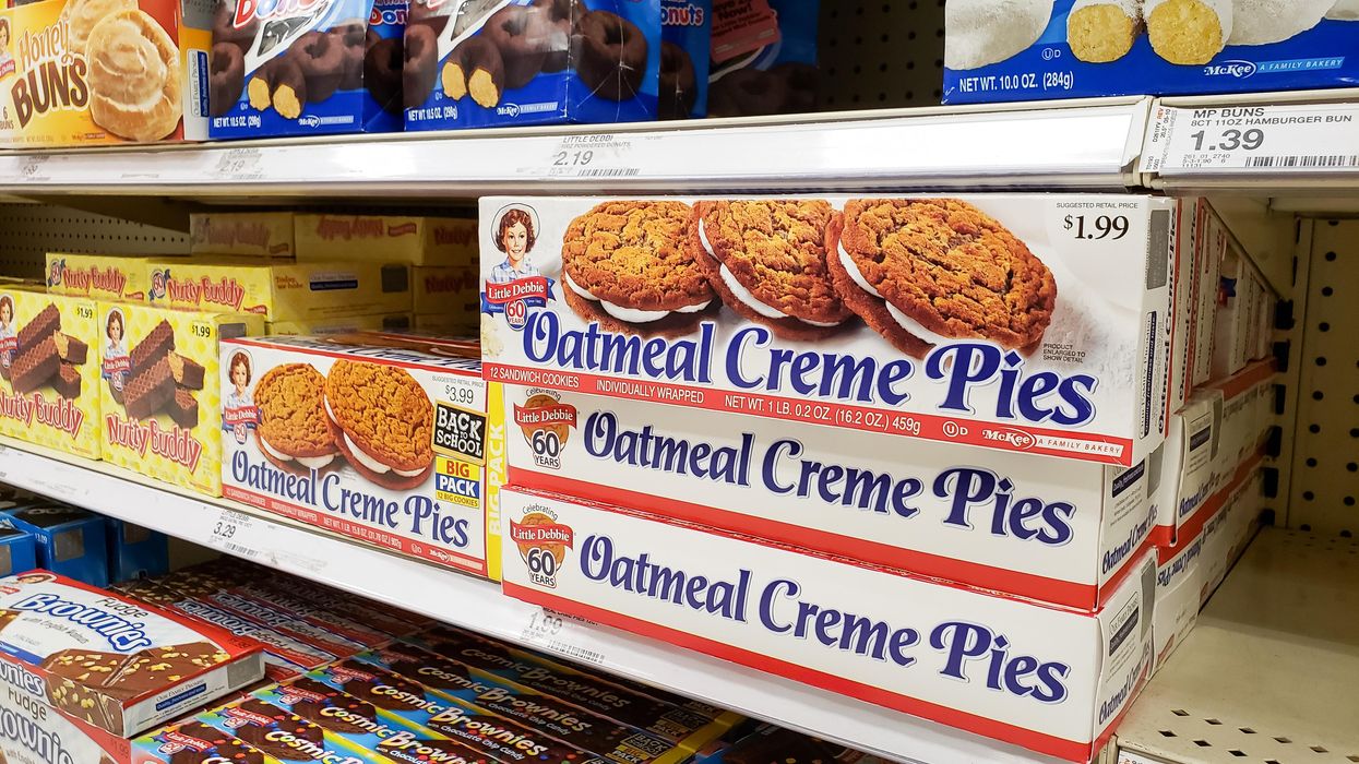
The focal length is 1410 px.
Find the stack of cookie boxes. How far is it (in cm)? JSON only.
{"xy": [850, 441], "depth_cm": 63.7}
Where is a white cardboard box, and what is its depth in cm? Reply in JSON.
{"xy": [856, 363], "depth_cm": 60.8}
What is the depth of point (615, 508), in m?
0.71
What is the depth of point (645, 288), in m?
0.67
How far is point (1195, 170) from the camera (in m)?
0.54
